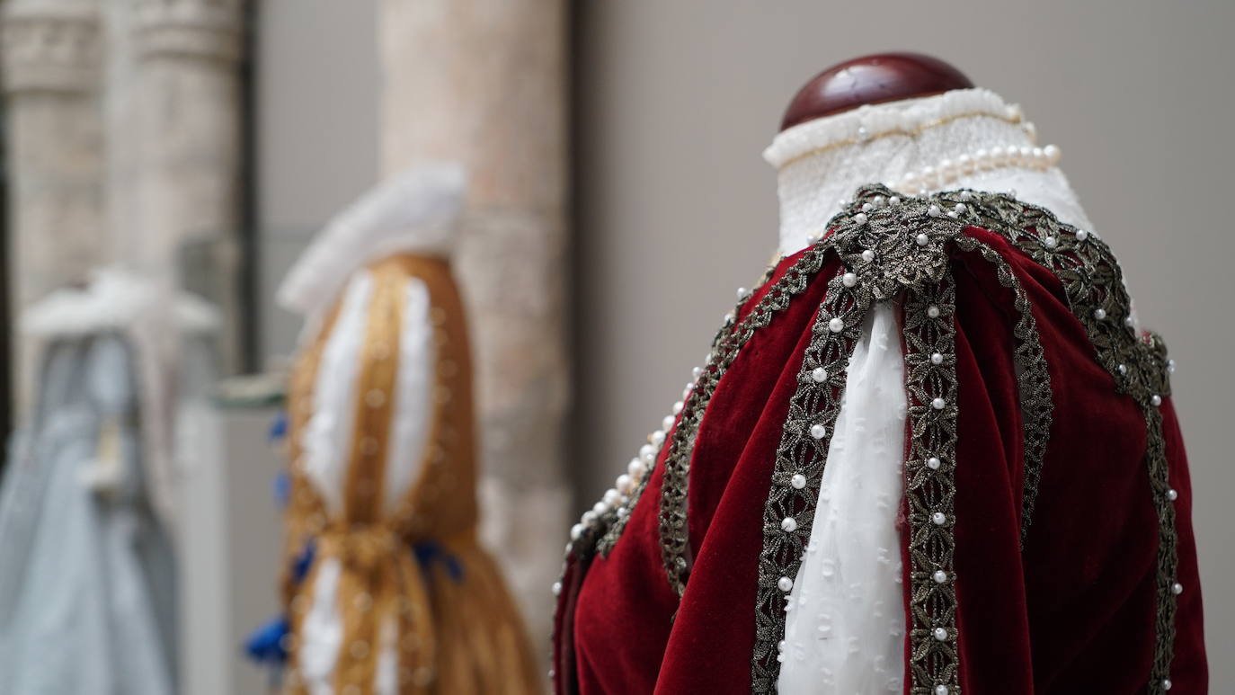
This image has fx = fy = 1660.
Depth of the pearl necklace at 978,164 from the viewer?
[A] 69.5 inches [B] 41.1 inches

[B]

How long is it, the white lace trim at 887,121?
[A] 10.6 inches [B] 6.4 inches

[B]

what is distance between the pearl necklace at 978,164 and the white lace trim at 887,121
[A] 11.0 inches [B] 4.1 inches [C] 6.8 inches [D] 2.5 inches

[D]

